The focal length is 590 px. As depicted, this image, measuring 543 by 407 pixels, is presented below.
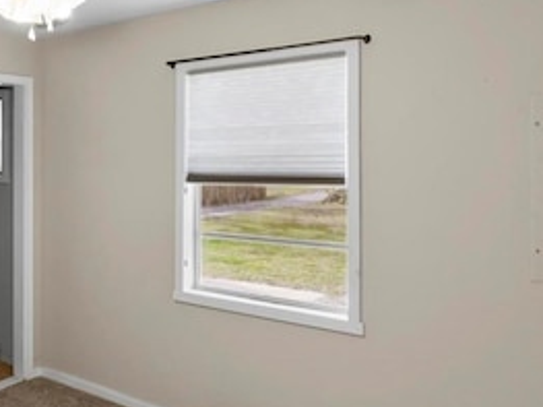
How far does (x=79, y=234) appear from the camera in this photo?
3.68m

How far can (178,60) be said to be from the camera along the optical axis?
3.23 metres

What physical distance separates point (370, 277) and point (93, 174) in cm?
175

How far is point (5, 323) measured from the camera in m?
3.96

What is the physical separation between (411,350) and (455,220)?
588 mm

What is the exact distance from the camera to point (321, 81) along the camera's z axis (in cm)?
298

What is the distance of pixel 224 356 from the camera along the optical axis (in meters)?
3.25

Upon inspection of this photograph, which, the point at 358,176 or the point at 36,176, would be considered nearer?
the point at 358,176

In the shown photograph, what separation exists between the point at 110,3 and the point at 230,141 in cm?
97

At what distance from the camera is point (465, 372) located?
8.95 ft

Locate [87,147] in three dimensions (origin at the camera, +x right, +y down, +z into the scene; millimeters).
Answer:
(-1161, -352, 3603)

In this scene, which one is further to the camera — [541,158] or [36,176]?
[36,176]

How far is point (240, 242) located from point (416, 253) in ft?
3.04

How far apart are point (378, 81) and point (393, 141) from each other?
0.27 m

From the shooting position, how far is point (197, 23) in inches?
126

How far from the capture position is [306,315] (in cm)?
302

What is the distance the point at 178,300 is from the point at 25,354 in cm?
130

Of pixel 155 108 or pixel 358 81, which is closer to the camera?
pixel 358 81

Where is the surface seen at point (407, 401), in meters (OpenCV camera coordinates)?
(0.54, 0.84, 2.84)

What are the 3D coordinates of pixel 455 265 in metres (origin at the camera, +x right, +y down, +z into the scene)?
(0.70, 0.24, 2.72)

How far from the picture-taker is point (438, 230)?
108 inches
